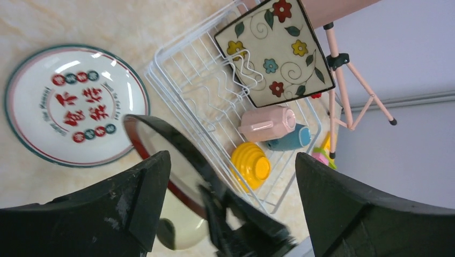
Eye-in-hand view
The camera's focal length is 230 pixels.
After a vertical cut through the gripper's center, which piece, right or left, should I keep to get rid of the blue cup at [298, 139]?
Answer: left
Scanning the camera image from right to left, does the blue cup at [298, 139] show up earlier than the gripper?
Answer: yes
